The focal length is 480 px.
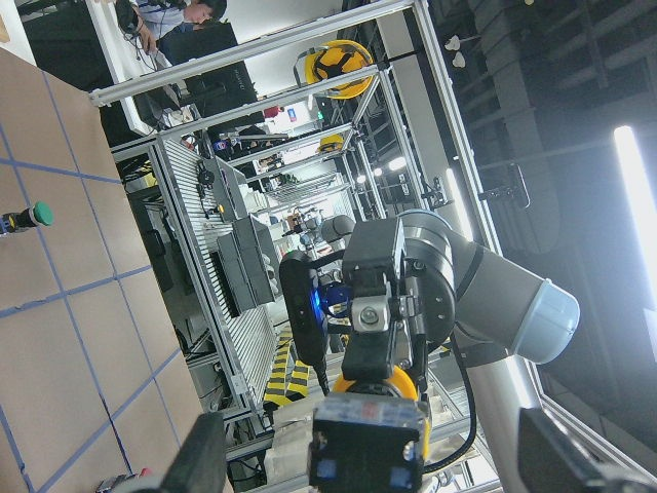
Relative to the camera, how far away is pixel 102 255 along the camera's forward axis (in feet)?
3.367

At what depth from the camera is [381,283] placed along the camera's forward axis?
246 millimetres

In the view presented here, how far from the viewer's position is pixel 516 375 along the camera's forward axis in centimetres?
53.1

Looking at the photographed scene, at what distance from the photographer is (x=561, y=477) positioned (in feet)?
0.382

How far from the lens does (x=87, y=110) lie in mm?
1206

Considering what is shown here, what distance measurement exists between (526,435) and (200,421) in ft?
0.311

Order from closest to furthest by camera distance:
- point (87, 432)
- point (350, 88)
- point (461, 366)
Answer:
point (461, 366), point (87, 432), point (350, 88)

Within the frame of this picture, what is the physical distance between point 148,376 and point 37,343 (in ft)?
1.217

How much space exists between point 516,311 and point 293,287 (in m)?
0.208

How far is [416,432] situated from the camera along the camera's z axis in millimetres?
215

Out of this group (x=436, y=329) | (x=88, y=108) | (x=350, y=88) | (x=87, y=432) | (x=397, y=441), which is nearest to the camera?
(x=397, y=441)

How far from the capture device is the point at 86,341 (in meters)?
0.857

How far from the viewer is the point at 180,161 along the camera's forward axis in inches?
79.86

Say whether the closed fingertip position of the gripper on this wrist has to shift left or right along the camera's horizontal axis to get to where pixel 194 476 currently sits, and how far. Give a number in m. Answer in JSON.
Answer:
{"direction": "left", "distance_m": 0.045}

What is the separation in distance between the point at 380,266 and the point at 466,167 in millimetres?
1244

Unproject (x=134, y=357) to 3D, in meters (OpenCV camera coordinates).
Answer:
(-0.422, 0.236, 1.024)

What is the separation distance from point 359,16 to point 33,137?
86.8cm

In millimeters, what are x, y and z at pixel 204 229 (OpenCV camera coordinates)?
(-549, -82, 2065)

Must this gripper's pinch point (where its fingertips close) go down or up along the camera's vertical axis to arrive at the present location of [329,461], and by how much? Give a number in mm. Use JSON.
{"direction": "down", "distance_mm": 43}

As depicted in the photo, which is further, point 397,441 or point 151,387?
point 151,387

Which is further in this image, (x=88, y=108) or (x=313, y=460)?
(x=88, y=108)

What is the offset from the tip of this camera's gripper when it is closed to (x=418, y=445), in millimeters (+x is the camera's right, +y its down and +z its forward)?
(27, 32, 57)

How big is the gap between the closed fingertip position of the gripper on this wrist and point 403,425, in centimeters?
6.5

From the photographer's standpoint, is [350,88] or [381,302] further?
[350,88]

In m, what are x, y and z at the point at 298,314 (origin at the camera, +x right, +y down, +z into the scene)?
(-0.025, 0.051, 0.366)

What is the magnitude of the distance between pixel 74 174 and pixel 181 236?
0.843 metres

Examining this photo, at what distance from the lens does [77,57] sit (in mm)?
1854
